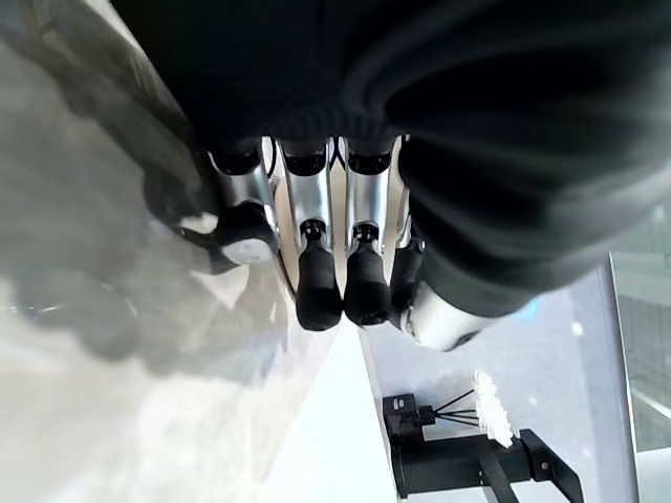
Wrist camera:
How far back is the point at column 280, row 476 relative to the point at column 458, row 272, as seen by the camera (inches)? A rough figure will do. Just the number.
2
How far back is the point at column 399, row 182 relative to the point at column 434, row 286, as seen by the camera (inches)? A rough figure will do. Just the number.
2
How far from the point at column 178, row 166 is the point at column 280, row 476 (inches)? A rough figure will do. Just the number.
5
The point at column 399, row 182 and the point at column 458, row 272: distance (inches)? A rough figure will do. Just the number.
3
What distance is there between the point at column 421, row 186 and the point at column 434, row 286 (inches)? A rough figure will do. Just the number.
1
